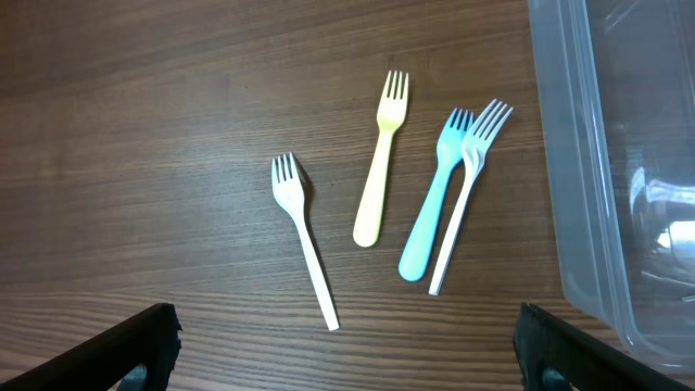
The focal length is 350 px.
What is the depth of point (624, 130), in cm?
29.0
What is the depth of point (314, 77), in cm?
34.9
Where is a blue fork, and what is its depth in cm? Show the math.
Location: (420, 240)
Opposite edges: (408, 280), (463, 109)
Span in pixels = √((463 - 408)² + (280 - 109)²) = 180 px
Actual span ≈ 15.9 cm
Distance from the camera = focal length · actual span / span in pixels = 350 · 15.9 / 180 = 30.9 cm
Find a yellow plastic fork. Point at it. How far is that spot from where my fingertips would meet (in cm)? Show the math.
Where the fingertips would meet: at (344, 320), depth ≈ 9.5 cm
Yellow plastic fork: at (394, 97), depth ≈ 32.7 cm
Ahead = object depth - fingertip depth = 32.7 - 9.5 = 23.2 cm
Right of the fingertips ≈ 4.4 cm
Down from the fingertips ≈ -12.5 cm
Straight-line distance = √(ahead² + right² + down²) = √(23.2² + 4.4² + (-12.5)²) = 26.7 cm
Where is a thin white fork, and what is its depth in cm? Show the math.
Location: (288, 191)
Opposite edges: (278, 156), (321, 311)
Span in pixels = √((321 - 278)² + (311 - 156)²) = 161 px
Actual span ≈ 14.9 cm
Distance from the camera = focal length · actual span / span in pixels = 350 · 14.9 / 161 = 32.4 cm
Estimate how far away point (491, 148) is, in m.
0.308
